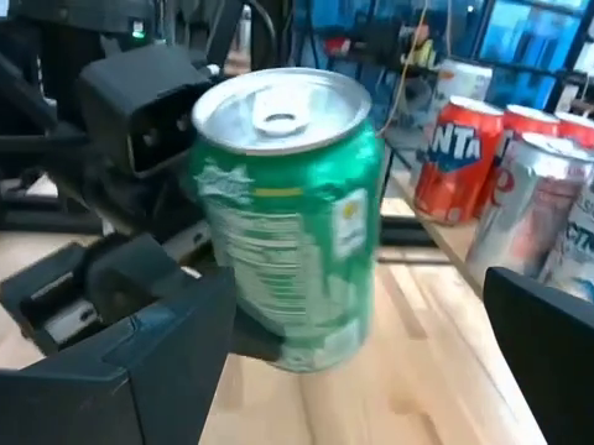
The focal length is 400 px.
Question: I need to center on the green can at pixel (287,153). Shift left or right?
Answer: Left

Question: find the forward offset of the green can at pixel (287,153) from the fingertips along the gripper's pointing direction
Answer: 1 in

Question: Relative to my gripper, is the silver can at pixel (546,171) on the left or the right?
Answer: Right

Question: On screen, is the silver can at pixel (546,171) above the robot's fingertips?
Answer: Yes

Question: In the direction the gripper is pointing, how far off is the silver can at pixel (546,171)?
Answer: 7 in

